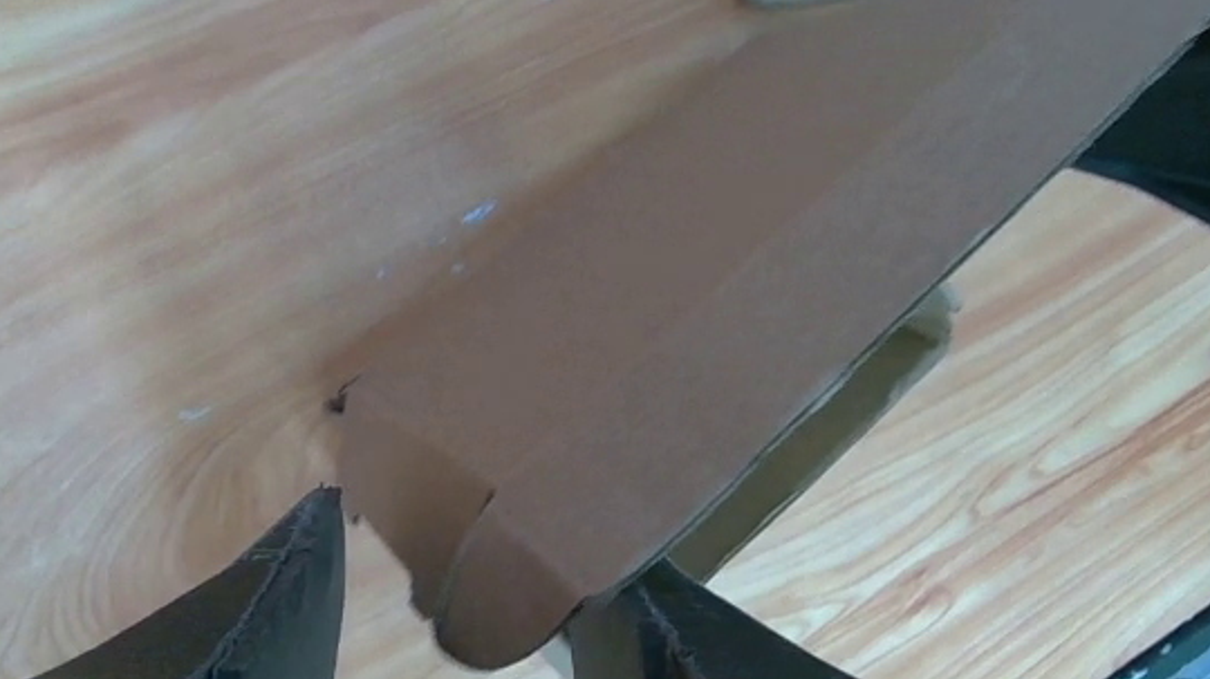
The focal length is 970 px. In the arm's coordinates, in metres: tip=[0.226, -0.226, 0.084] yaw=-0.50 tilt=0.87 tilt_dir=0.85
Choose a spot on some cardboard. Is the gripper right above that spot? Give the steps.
Cardboard: at (574, 400)
Spot straight below the gripper: (454, 512)
Gap right in the picture ≈ 0.008 m
Gap up in the picture ≈ 0.018 m
Picture right, in the arm's axes = (cos(yaw), sin(yaw)) = (cos(-0.50), sin(-0.50)) = (0.878, -0.479)
Picture up, in the arm's axes = (-sin(yaw), cos(yaw)) = (0.479, 0.878)
Move = gap right × picture right + gap up × picture up = 0.008 × (0.878, -0.479) + 0.018 × (0.479, 0.878) = (0.016, 0.012) m
Target = tip + move = (0.226, -0.226) + (0.016, 0.012) = (0.242, -0.214) m
Length of the move = √(0.016² + 0.012²) = 0.02000 m
Lined up (within 0.02 m)? 0.02000 ≥ 0.02, so no
